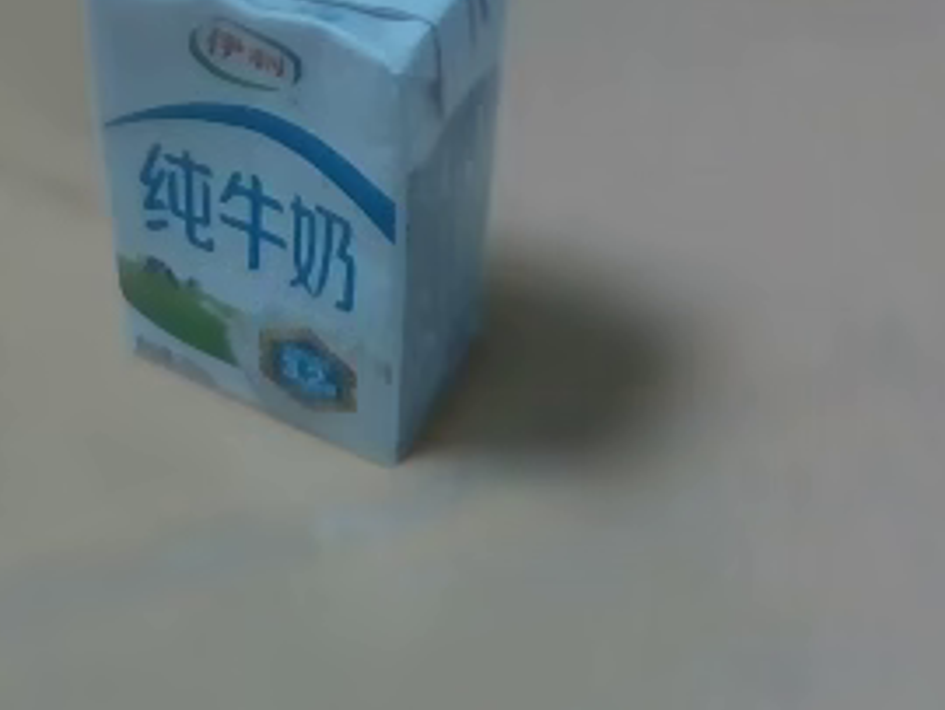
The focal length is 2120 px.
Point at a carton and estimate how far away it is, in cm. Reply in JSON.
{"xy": [295, 12], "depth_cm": 34.4}
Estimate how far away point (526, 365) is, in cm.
43.5
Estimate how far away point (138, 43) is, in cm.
36.0
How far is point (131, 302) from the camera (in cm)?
42.2
